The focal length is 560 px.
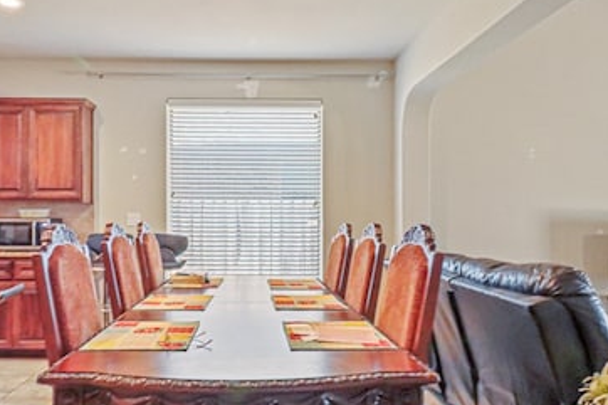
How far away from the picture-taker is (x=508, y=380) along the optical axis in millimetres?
2472

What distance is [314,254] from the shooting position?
17.2 ft

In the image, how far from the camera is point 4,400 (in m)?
3.35

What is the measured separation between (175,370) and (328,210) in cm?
382

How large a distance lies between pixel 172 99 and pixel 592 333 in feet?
13.1

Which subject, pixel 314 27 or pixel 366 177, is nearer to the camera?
pixel 314 27

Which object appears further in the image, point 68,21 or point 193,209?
point 193,209

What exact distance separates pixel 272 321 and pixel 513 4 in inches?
79.1

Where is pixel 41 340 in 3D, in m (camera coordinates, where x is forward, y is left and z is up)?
(4.27, 2.12, -1.11)

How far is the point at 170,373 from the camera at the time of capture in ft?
4.83

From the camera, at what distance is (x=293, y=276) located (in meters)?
5.23

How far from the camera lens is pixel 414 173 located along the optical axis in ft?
16.2

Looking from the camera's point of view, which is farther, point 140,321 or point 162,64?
point 162,64

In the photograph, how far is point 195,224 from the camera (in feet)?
16.8

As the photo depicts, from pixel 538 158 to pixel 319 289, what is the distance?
318 cm

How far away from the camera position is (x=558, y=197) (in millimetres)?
5382

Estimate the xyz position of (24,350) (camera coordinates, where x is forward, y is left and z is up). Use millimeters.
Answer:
(4262, 2252, -1192)

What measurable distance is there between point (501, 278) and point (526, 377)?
393mm

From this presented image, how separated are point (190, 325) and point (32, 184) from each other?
10.5ft

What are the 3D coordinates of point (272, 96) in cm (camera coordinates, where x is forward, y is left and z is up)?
(519, 30, 98)

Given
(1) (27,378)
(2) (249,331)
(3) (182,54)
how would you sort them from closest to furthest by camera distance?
(2) (249,331) < (1) (27,378) < (3) (182,54)

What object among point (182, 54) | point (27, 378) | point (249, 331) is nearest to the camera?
point (249, 331)

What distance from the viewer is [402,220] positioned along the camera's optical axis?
497 cm
